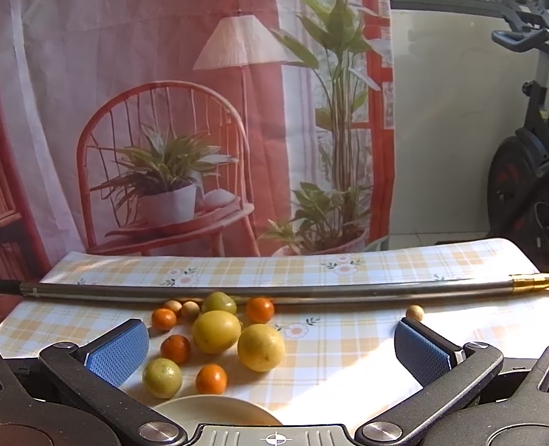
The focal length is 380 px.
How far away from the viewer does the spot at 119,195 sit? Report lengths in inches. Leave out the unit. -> 31.7
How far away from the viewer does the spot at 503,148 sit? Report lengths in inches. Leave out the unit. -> 48.8
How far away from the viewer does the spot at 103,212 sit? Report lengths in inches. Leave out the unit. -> 31.6
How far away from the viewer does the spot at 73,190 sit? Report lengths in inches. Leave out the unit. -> 29.5
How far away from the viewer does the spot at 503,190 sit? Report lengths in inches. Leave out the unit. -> 48.9
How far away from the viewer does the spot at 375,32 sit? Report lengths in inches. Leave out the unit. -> 37.8
